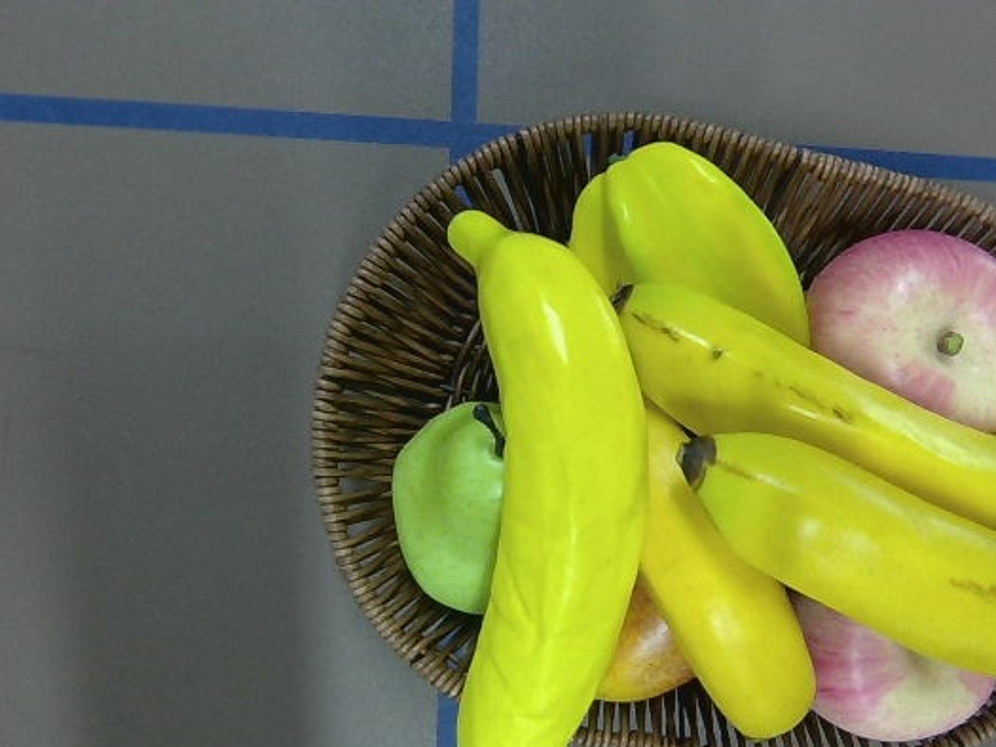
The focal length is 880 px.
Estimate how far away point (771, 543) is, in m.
0.242
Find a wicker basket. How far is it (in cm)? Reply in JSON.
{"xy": [367, 380], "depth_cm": 31.7}
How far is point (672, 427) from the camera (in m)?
0.271
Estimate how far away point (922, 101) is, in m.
0.367
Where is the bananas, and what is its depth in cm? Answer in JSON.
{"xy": [556, 493], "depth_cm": 24.4}
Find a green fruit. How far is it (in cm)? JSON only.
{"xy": [444, 533], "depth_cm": 28.2}
